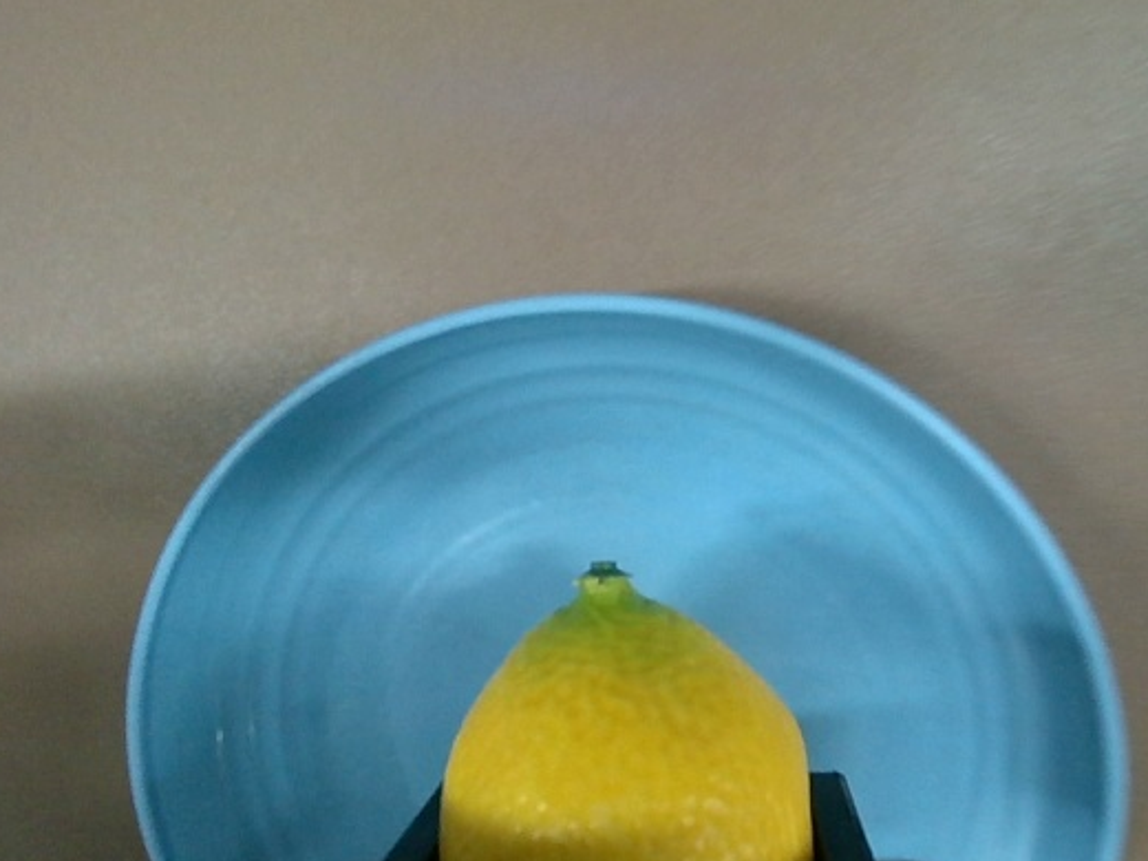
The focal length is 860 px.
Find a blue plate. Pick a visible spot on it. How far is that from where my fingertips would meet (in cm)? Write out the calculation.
Where the fingertips would meet: at (644, 804), depth ≈ 16.4 cm
Blue plate: at (418, 502), depth ≈ 17.8 cm
Forward = object depth - fingertip depth = 17.8 - 16.4 = 1.4 cm
Right of the fingertips ≈ -4.8 cm
Down from the fingertips ≈ -5.8 cm
Distance = sqrt(forward^2 + right^2 + down^2) = sqrt(1.4^2 + (-4.8)^2 + (-5.8)^2) = 7.7 cm
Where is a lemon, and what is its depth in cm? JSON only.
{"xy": [630, 833], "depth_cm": 11.3}
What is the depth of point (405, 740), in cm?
19.3
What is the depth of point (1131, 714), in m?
0.183
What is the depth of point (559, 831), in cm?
11.3
